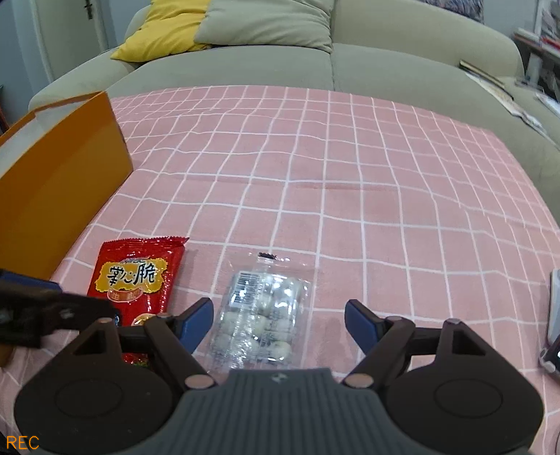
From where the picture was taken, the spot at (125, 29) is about 106 cm away.
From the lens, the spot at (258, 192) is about 26 cm away.
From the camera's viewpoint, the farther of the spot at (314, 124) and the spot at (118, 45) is the spot at (118, 45).
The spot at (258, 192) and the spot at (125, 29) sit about 161 cm from each other.
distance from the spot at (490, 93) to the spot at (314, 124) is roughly 68 cm
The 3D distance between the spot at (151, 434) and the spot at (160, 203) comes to 25 cm.
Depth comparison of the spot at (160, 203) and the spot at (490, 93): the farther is the spot at (490, 93).
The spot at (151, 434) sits 4 cm from the camera.
